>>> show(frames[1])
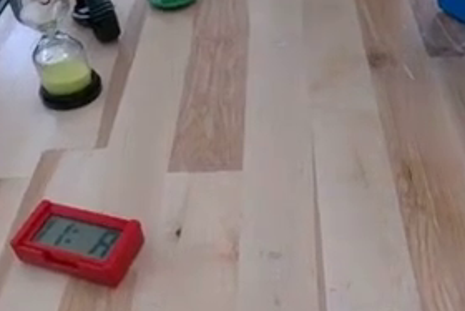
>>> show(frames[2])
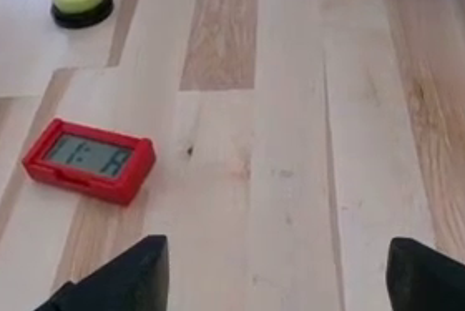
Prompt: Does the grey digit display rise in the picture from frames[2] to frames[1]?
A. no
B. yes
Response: A

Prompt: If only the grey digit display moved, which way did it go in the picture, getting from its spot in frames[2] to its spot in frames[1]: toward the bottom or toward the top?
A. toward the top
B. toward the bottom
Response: B

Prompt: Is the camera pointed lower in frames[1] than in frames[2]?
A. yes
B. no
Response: B

